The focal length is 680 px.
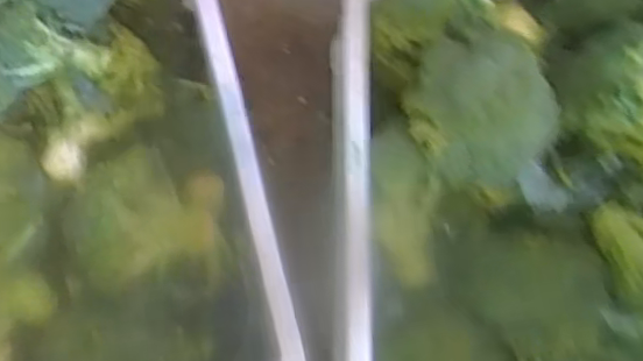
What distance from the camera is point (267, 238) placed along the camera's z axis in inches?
21.61

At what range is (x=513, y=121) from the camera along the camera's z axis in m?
0.52

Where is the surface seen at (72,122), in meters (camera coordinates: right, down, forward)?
(-0.236, -0.055, 0.642)

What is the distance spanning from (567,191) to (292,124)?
0.39m

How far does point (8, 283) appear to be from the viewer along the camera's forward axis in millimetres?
573

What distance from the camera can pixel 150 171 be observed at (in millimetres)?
647

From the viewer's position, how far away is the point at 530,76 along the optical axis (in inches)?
20.97

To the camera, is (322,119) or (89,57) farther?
(322,119)

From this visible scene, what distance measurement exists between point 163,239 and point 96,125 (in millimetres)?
133

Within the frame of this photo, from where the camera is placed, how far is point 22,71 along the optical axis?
0.60 m

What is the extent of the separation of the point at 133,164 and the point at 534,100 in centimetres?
36.5

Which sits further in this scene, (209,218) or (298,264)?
(298,264)

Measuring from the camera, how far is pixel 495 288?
573 millimetres

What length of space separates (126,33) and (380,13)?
25.9 centimetres

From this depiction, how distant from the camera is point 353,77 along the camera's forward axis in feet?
1.96

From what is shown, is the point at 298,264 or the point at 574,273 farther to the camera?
the point at 298,264

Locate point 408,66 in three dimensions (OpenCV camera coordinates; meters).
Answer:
(0.082, -0.107, 0.639)

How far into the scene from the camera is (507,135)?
0.52 m

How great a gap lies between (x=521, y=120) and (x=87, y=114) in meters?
0.40

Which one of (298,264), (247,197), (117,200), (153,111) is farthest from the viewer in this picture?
(298,264)

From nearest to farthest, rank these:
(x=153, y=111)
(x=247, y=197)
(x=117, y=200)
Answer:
(x=247, y=197), (x=117, y=200), (x=153, y=111)

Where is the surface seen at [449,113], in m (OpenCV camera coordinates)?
(0.102, -0.053, 0.540)

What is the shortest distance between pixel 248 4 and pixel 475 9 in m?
0.42
